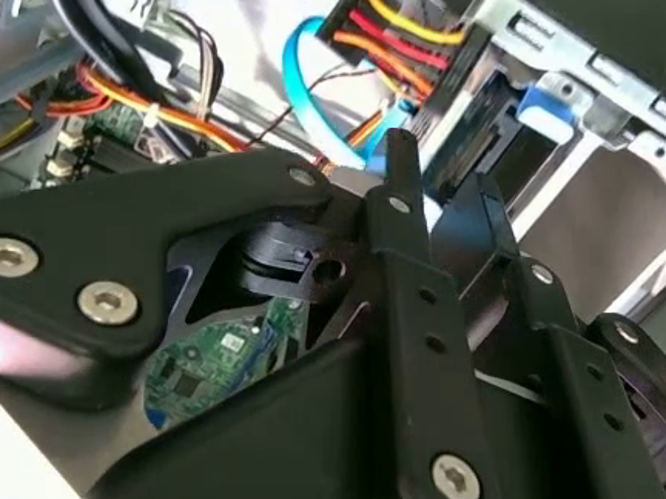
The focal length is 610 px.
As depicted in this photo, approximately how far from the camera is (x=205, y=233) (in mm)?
90

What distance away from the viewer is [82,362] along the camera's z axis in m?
0.07

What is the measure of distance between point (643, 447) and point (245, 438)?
0.05 meters

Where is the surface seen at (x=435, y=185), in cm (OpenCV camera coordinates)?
(3.4, -2.1, 19.7)

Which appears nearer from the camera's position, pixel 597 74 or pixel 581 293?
pixel 597 74

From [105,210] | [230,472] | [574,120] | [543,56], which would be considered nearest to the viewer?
[230,472]

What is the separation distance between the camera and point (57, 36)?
0.939 feet

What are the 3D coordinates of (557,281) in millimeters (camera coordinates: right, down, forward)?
(45, 6, 120)

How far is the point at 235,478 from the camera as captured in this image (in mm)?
63

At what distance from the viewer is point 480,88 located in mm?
183

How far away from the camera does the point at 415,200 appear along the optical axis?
0.12 metres

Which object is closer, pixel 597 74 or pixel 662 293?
pixel 597 74

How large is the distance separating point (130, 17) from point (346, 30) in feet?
0.46

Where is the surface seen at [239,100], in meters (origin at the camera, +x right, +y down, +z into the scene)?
(-0.052, -0.084, 0.347)

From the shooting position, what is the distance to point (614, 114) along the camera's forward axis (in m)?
0.17

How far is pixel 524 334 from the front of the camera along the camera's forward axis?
0.10m

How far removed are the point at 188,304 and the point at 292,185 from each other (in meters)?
0.03

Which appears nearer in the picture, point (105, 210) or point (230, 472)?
point (230, 472)

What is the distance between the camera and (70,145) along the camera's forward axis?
0.33m

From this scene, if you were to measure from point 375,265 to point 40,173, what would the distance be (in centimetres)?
33.3

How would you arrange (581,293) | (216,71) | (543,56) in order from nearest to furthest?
(543,56), (581,293), (216,71)

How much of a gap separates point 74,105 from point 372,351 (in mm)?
280

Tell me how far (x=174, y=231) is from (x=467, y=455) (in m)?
0.05
